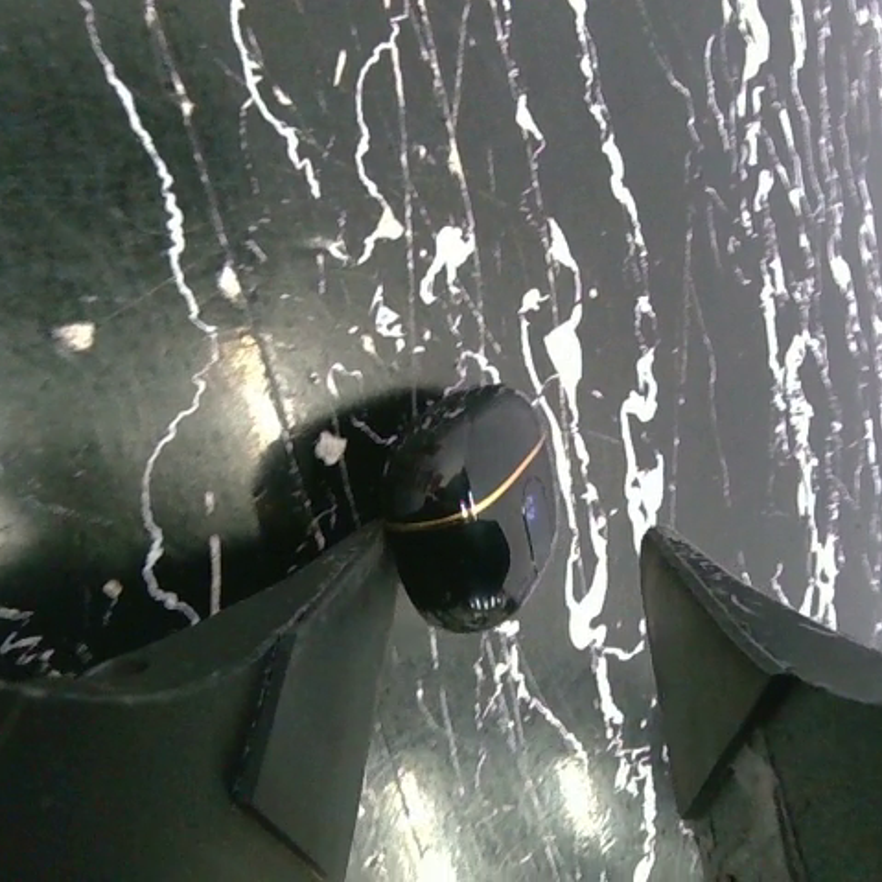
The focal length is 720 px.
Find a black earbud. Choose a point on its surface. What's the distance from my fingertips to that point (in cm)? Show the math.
Where the fingertips would meet: at (516, 540), depth ≈ 14.9 cm
Black earbud: at (468, 490), depth ≈ 13.1 cm
Ahead = object depth - fingertip depth = 13.1 - 14.9 = -1.8 cm
Right of the fingertips ≈ -0.8 cm
Down from the fingertips ≈ -1.1 cm
Distance = sqrt(ahead^2 + right^2 + down^2) = sqrt((-1.8)^2 + (-0.8)^2 + (-1.1)^2) = 2.3 cm
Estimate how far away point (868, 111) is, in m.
0.411
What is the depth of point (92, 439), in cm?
11.1
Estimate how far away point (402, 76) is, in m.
0.154
